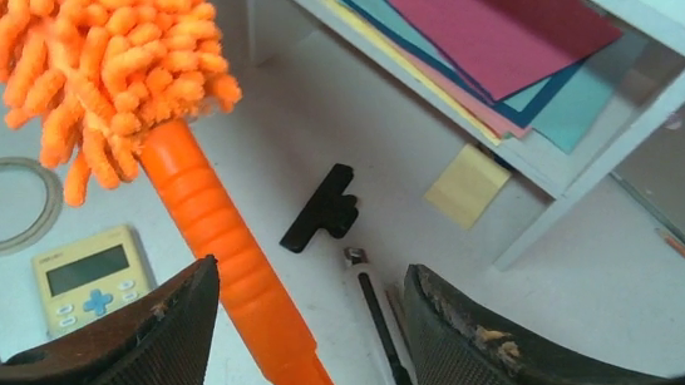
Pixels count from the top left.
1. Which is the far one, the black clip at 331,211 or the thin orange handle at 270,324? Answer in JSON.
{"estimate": "black clip"}
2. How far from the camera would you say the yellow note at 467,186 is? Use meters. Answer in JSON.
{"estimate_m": 0.465}
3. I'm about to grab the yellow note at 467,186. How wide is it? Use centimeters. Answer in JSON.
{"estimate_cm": 5.0}
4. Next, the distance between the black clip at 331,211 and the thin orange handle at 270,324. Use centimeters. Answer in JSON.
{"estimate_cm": 26.0}
